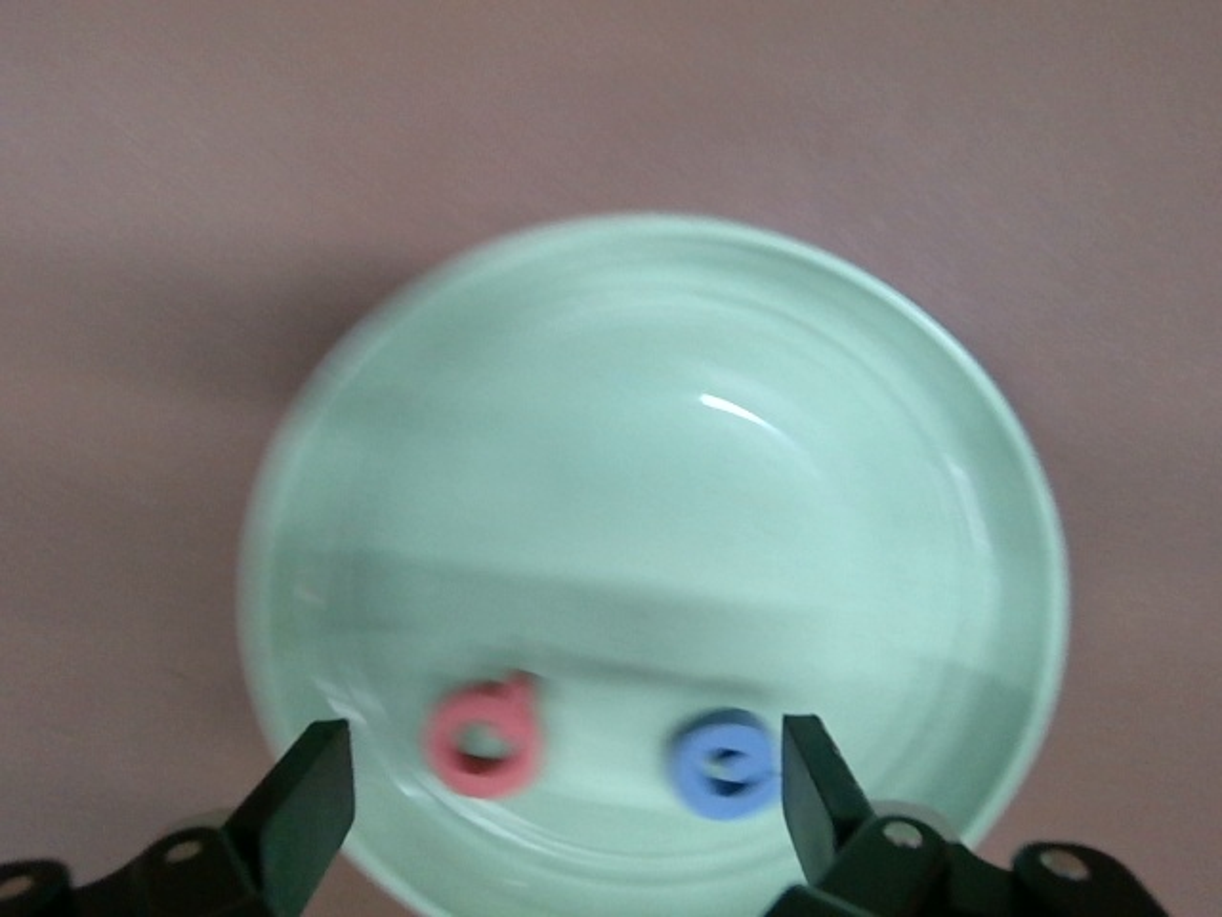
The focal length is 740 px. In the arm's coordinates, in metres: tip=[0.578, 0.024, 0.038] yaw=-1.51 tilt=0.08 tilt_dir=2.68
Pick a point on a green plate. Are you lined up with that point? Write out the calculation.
Green plate: at (650, 383)
Where the gripper would land: (580, 651)
Error right in the picture ≈ 0.020 m
Error up in the picture ≈ 0.074 m
Picture right, in the arm's axes = (cos(yaw), sin(yaw)) = (cos(-1.51), sin(-1.51)) = (0.061, -0.998)
Picture up, in the arm's axes = (-sin(yaw), cos(yaw)) = (0.998, 0.061)
Move = error right × picture right + error up × picture up = 0.020 × (0.061, -0.998) + 0.074 × (0.998, 0.061) = (0.075, -0.015) m
Goal = tip + move = (0.578, 0.024) + (0.075, -0.015) = (0.653, 0.009) m
Length of the move = √(0.075² + (-0.015)²) = 0.076 m
Lined up (within 0.02 m)? 0.076 ≥ 0.02, so no
